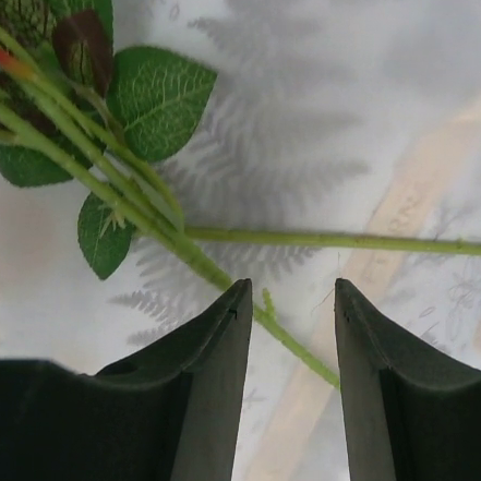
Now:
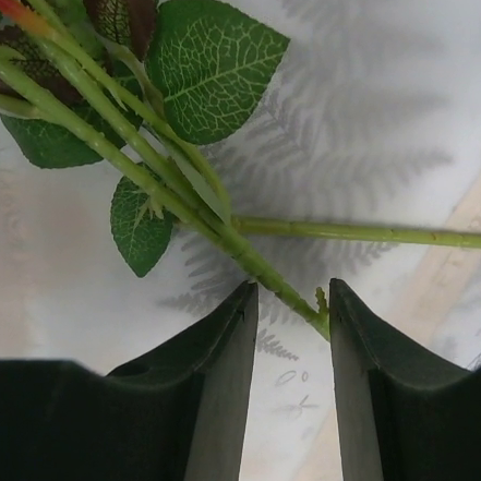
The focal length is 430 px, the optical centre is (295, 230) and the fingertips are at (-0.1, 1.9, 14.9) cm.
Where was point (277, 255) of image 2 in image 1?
[219, 257]
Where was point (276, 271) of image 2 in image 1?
[224, 272]
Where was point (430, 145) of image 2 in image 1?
[348, 157]
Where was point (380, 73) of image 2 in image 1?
[299, 97]
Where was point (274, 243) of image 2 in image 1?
[215, 246]
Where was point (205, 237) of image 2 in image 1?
[161, 244]
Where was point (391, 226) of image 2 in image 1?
[319, 231]
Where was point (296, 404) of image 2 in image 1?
[245, 397]
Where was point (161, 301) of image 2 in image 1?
[115, 299]
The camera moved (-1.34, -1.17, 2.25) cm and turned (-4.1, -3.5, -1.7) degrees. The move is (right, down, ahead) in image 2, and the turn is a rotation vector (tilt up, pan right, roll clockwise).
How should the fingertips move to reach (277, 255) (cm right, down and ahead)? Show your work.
Same point in image 1: (219, 257)
Lens distortion: small
Corrected for the turn = (219, 257) rotated by (4.1, 3.5, 1.7) degrees = (246, 224)
Disparity in x = 246 - 277 = -31 px
Pixels from centre = 246 - 295 = -49 px
Depth = (focal length * move right - pixels from centre * move ahead) / disparity = (430 * (-1.34) - (-49) * 2.25) / (-31) = (-576.2 - (-110.25)) / (-31) = -465.95 / (-31) = 15.0 cm
Right of the camera = (x - centre x) * depth / focal length = (277 - 295) * 15.0 / 430 = -0.6 cm
Down from the camera = (y - centre y) * depth / focal length = (255 - 230) * 15.0 / 430 = 0.9 cm
From the fingertips = (right, down, depth) - fingertips = (-0.6, 0.9, 15.0) - (-0.1, 1.9, 14.9) = (-0.5, -1.0, 0.1) cm
Is that point where the fingertips would close? maybe
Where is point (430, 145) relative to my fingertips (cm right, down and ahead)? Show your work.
Same point in image 1: (348, 157)
Lens distortion: small
Corrected for the turn = (348, 157) rotated by (4.1, 3.5, 1.7) degrees = (379, 126)
Disparity in x = 379 - 430 = -51 px
Pixels from centre = 379 - 295 = 84 px
Depth = (focal length * move right - pixels from centre * move ahead) / disparity = (430 * (-1.34) - 84 * 2.25) / (-51) = (-576.2 - 189) / (-51) = -765.2 / (-51) = 15.0 cm
Right of the camera = (x - centre x) * depth / focal length = (430 - 295) * 15.0 / 430 = 4.7 cm
Down from the camera = (y - centre y) * depth / focal length = (145 - 230) * 15.0 / 430 = -3.0 cm
From the fingertips = (right, down, depth) - fingertips = (4.7, -3.0, 15.0) - (-0.1, 1.9, 14.9) = (4.8, -4.9, 0.1) cm
Is that point where the fingertips would close? no
